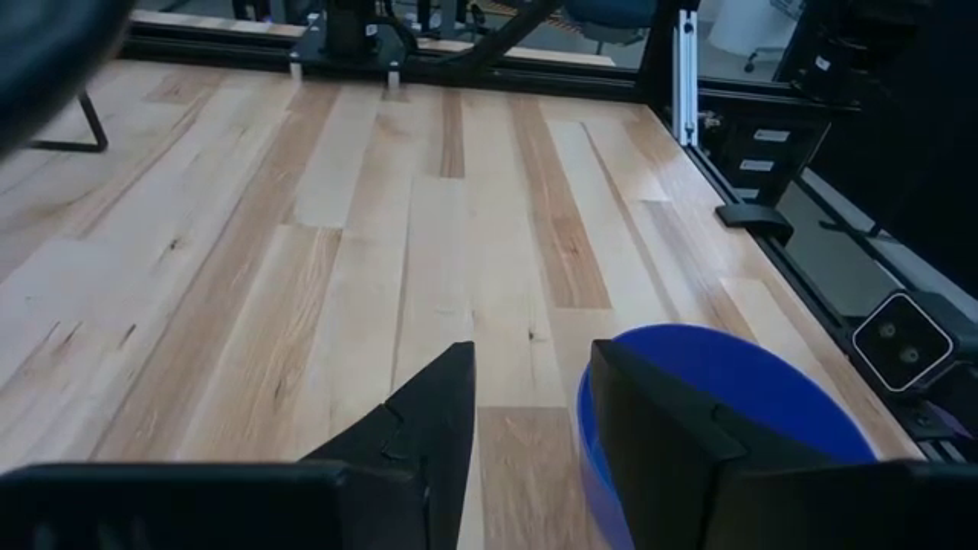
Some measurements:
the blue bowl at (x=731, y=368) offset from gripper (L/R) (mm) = right by 108
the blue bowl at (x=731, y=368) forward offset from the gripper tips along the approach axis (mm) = 119
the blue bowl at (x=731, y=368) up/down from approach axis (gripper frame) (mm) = down by 69
